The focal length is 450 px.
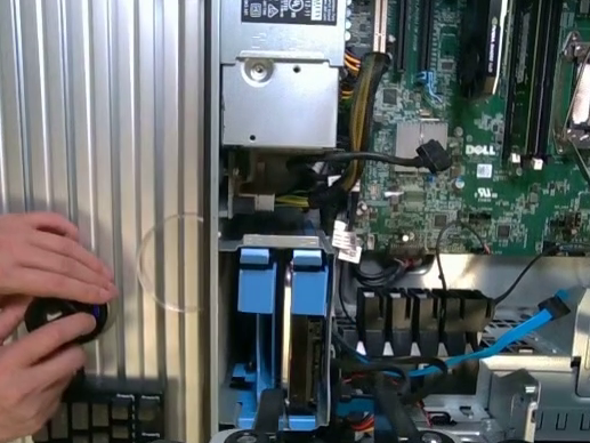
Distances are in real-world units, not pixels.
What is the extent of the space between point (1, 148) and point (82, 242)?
11.2 centimetres

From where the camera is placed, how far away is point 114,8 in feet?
1.32

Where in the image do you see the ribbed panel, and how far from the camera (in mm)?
(160, 125), 414 mm

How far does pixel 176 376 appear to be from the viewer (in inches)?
17.33

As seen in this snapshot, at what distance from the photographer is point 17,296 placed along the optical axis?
14.96 inches

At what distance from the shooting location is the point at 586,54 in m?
0.36

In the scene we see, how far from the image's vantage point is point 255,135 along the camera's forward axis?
24.7cm

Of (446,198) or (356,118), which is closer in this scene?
(356,118)

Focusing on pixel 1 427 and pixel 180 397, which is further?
pixel 180 397

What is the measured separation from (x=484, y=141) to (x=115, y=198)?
339 millimetres

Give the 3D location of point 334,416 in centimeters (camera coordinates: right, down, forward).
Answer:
(2.6, 12.5, 28.4)

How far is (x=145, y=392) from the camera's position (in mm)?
423

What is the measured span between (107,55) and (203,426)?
14.45 inches

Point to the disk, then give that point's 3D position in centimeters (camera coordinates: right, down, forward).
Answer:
(306, 355), at (0.7, 8.3, 27.7)

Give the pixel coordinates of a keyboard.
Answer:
[90, 439]

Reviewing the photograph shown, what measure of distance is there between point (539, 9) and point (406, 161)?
0.632 feet

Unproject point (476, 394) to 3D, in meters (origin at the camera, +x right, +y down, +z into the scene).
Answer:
(0.139, 0.132, 0.338)

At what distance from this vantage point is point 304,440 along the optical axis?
284 millimetres

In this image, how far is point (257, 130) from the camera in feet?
0.81

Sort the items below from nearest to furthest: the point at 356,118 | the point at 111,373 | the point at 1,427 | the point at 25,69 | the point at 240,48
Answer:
the point at 240,48 → the point at 356,118 → the point at 1,427 → the point at 25,69 → the point at 111,373
